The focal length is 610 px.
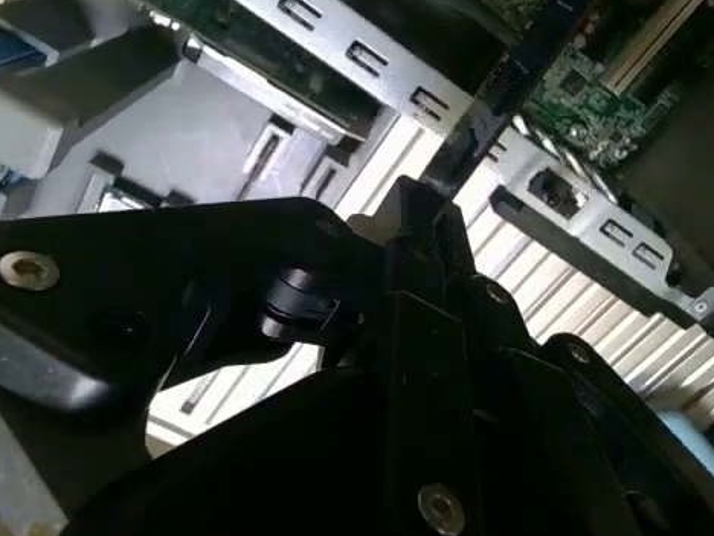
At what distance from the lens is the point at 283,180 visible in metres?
0.362

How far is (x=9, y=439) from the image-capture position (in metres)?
0.066

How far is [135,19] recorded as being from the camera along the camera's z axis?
0.321 meters

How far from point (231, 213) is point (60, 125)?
0.474ft

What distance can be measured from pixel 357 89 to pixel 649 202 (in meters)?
0.163

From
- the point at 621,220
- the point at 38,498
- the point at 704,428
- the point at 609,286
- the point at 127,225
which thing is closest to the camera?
the point at 38,498

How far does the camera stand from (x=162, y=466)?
0.213ft

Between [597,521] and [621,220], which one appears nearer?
[597,521]

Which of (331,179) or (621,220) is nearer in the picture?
(621,220)

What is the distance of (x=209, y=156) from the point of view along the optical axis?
358 millimetres

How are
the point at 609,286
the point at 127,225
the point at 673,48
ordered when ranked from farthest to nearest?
the point at 673,48 > the point at 609,286 > the point at 127,225

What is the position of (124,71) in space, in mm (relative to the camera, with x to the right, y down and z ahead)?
(-108, -92, 284)

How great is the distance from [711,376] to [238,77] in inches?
15.60

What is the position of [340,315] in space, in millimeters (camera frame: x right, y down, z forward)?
(-3, 8, 110)

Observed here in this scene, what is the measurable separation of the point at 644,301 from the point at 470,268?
13.8cm

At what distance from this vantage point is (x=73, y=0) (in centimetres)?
31.8

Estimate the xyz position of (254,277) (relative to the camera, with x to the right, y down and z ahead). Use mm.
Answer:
(-16, 1, 98)

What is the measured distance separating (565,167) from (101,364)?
151 millimetres

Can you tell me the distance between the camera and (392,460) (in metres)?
0.067

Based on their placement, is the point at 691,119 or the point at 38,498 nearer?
the point at 38,498

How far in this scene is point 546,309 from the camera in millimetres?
409

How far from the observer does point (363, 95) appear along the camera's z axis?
0.301 meters

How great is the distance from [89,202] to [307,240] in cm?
30.0
